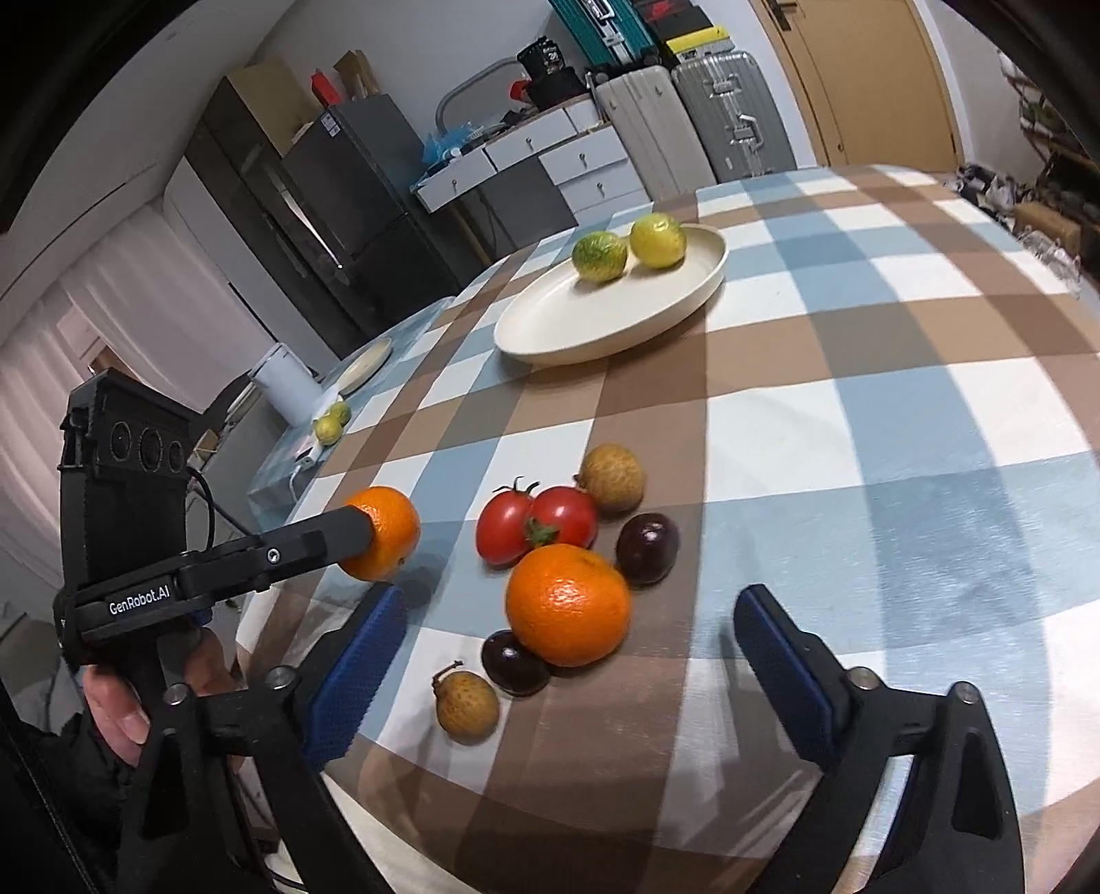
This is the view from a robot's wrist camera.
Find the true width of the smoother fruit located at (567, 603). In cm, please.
4.0 cm
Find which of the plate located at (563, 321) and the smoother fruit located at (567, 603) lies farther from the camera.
the plate
